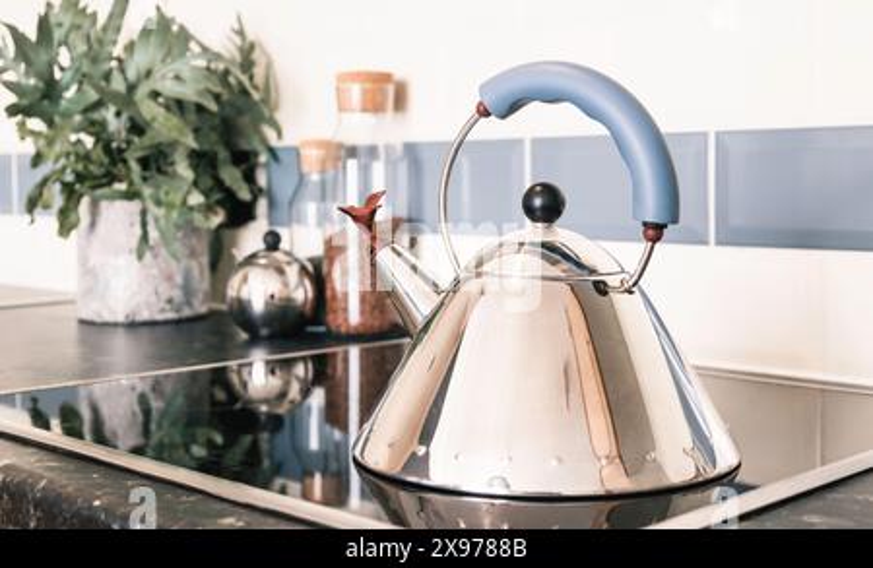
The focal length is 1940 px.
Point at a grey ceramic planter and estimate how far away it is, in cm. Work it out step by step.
Location: (134, 276)
Endpoints: (78, 245), (208, 299)
Span in the image = sqrt((208 - 78)^2 + (299 - 245)^2) = 141 px
Actual span ≈ 12.7 cm
Depth = focal length * actual span / span in the image = 1940 * 12.7 / 141 = 174.7 cm
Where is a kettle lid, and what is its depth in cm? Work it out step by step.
Location: (544, 247)
Endpoints: (474, 256), (619, 264)
Span in the image = sqrt((619 - 474)^2 + (264 - 256)^2) = 145 px
Actual span ≈ 8.5 cm
Depth = focal length * actual span / span in the image = 1940 * 8.5 / 145 = 113.7 cm
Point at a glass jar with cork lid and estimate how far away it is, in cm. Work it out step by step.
Location: (355, 185)
Endpoints: (355, 334), (371, 72)
Span in the image = sqrt((371 - 355)^2 + (334 - 72)^2) = 262 px
Actual span ≈ 22.1 cm
Depth = focal length * actual span / span in the image = 1940 * 22.1 / 262 = 163.6 cm
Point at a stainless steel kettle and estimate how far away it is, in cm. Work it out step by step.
Location: (546, 342)
Endpoints: (526, 497), (577, 66)
Span in the image = sqrt((577 - 526)^2 + (497 - 66)^2) = 434 px
Actual span ≈ 24.7 cm
Depth = focal length * actual span / span in the image = 1940 * 24.7 / 434 = 110.4 cm
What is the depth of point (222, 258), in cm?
186.4
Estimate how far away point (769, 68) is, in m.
1.393
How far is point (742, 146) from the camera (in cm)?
141.3
